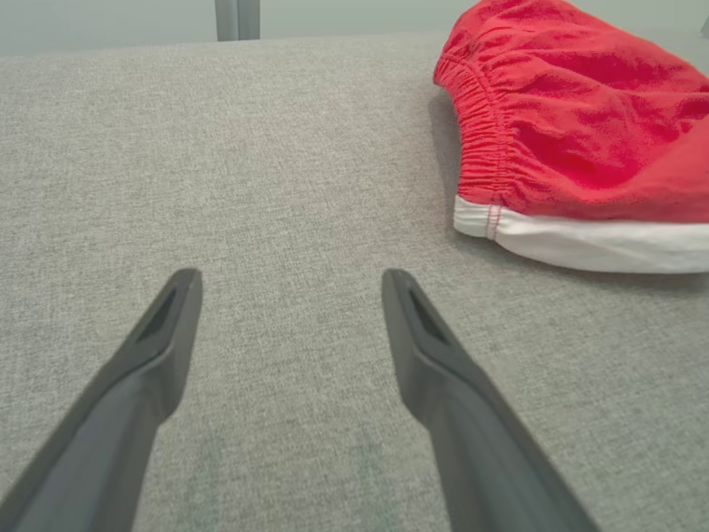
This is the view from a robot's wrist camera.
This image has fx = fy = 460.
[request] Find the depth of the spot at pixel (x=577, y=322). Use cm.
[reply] 19.1 cm
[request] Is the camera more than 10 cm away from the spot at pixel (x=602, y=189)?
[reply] Yep
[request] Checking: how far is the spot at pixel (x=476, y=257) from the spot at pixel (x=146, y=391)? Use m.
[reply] 0.159 m
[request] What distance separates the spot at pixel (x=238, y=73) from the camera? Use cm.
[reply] 30.4 cm
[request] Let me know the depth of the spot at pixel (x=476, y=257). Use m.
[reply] 0.204 m
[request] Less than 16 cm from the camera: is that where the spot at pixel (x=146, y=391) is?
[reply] Yep
